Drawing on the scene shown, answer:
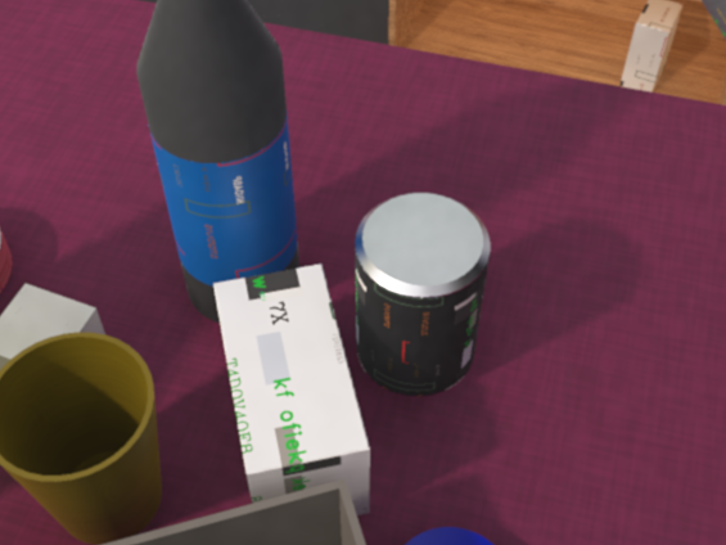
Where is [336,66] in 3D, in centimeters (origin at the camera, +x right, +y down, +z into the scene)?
(-2.2, -16.4, 80.5)

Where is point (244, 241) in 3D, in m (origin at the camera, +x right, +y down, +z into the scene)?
(-0.069, -0.018, 0.585)

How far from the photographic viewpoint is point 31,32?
2.730 ft

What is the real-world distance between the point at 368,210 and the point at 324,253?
0.049m

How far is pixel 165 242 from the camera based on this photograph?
2.277 ft

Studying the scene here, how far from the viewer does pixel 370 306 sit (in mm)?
562

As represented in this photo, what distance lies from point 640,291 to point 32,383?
0.384m

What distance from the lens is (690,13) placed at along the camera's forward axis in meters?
2.171

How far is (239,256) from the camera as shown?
0.595 meters

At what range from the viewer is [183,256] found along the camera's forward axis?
0.618 m

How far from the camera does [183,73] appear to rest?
495 mm

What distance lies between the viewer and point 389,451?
59.5 centimetres
